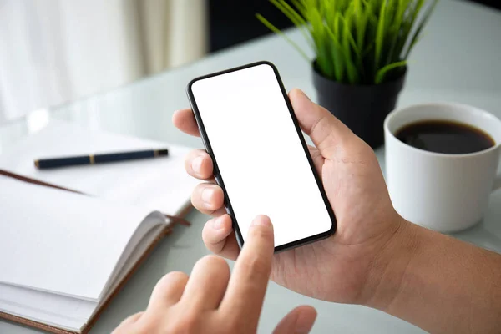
**Work out how far the smartphone is from the camera's viewpoint. (in cm) No need to be exact.**
Around 63 centimetres

**Distance of the surface at (327, 222) from the lens (cm)? No need to be exact.**
Around 61 centimetres

**Can you see whether the black pen or the surface at (476, 45) is farther from the camera?**
The surface at (476, 45)

